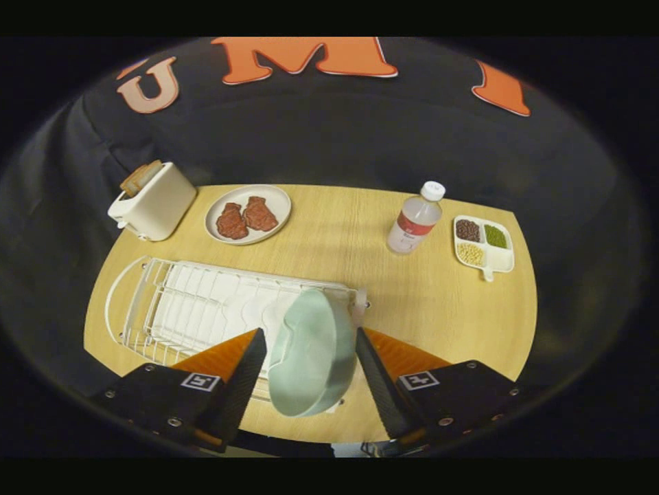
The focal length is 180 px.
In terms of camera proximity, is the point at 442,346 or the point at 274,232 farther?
the point at 274,232

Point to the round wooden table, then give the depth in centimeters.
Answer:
[381, 302], 31.2 centimeters

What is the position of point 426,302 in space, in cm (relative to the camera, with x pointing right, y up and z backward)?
(18.1, -10.0, -30.8)

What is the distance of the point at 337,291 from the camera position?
0.30 meters

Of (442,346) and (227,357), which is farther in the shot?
(442,346)

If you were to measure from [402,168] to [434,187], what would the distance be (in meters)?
0.23

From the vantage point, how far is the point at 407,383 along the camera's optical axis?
0.07m

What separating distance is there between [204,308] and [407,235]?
39.8 cm

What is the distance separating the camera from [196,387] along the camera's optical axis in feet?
0.18

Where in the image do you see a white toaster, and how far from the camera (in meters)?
[154,202], 0.303 meters

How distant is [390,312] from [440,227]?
223 mm

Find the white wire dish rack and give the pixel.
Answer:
(189, 309)

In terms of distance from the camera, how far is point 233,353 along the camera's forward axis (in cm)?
10.0

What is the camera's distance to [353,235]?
1.232ft

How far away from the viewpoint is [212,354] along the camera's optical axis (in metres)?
0.09

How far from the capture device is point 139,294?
259mm

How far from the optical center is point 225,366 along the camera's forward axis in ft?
0.27

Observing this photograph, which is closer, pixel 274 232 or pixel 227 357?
pixel 227 357

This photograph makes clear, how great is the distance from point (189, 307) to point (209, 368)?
314mm

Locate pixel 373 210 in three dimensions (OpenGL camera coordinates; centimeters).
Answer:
(10.0, 8.0, -40.4)

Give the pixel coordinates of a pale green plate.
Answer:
[312, 354]

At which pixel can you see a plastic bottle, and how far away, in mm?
[414, 220], 260 mm
